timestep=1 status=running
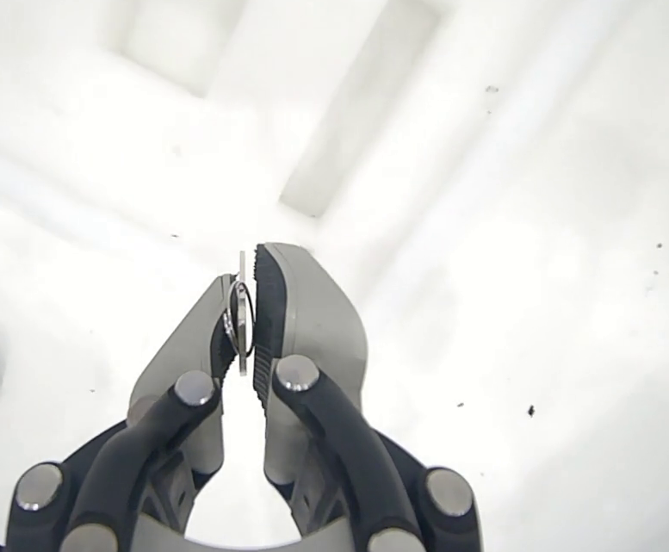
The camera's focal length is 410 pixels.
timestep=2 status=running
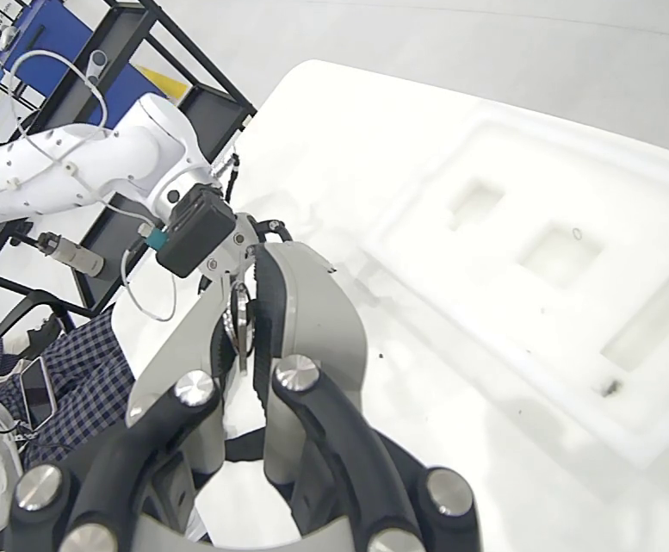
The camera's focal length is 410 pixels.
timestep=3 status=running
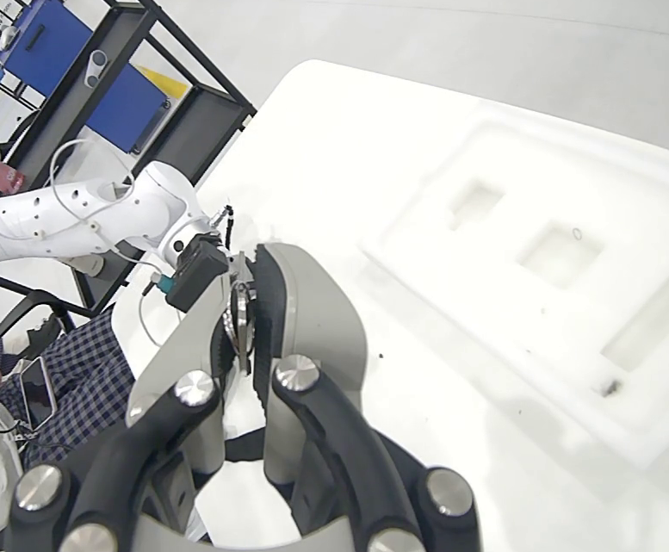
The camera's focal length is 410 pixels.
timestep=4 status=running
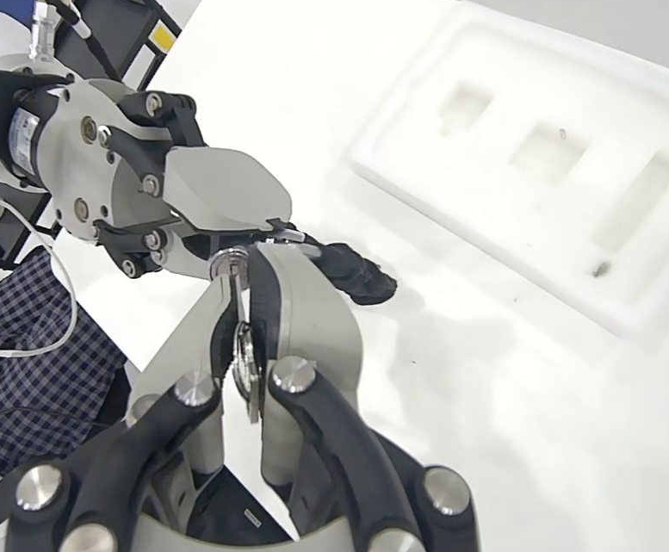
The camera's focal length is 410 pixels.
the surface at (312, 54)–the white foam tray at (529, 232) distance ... 35 cm
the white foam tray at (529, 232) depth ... 41 cm
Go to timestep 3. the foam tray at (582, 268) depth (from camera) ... 37 cm
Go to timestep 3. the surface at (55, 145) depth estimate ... 90 cm
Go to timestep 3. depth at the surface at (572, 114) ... 109 cm
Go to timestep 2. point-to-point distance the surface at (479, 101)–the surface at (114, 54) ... 88 cm
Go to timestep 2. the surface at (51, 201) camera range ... 39 cm
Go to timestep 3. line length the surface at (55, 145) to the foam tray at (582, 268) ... 109 cm
